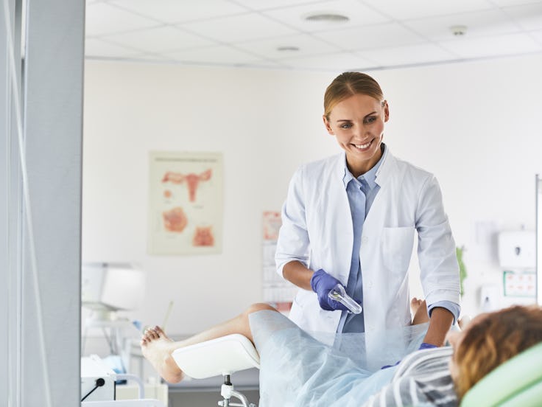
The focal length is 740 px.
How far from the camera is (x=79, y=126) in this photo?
1630mm

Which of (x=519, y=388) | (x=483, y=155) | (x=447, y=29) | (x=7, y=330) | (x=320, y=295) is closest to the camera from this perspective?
(x=519, y=388)

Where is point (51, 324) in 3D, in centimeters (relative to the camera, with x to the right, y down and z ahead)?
(-48, 26, 161)

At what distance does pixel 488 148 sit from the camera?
4.73 metres

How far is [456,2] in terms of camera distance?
11.6 ft

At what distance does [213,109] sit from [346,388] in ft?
11.5

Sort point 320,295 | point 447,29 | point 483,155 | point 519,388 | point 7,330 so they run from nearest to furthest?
point 519,388 → point 7,330 → point 320,295 → point 447,29 → point 483,155

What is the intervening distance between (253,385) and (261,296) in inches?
30.9

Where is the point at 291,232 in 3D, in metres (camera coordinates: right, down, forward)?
(0.07, 0.09, 2.41)

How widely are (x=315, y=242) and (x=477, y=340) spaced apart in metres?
1.02

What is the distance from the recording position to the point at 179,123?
4942mm

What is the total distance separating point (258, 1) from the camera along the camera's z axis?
3535 millimetres

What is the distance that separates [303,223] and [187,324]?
8.87 ft

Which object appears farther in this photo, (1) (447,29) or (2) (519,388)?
(1) (447,29)

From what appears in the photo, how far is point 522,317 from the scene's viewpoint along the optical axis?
1.32 meters

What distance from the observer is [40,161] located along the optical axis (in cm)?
161

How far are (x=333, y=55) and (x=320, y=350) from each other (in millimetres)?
3032

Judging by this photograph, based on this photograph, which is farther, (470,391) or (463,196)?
(463,196)

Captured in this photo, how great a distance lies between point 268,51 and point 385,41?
0.73 metres

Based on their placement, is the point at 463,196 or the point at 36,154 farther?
the point at 463,196

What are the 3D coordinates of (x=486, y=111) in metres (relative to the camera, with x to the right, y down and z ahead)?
(1.37, -0.58, 4.74)

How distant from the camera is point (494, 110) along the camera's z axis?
472 cm

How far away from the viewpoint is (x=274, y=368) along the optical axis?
1.85m
